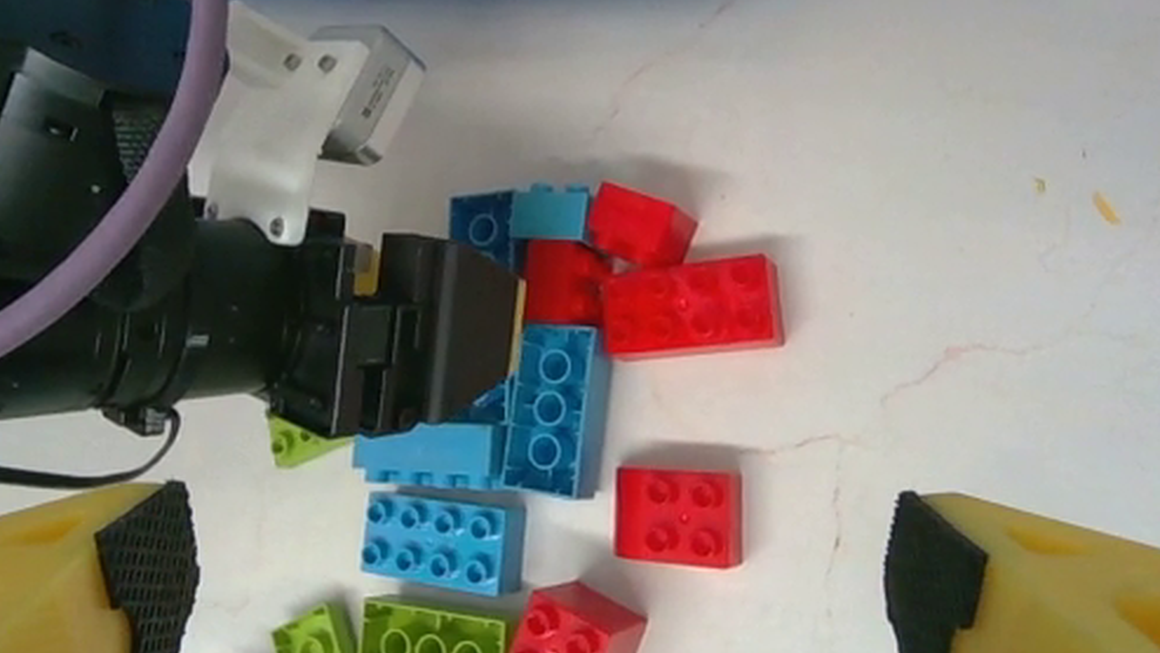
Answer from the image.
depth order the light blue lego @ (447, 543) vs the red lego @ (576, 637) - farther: The light blue lego
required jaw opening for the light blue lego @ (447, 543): 31 millimetres
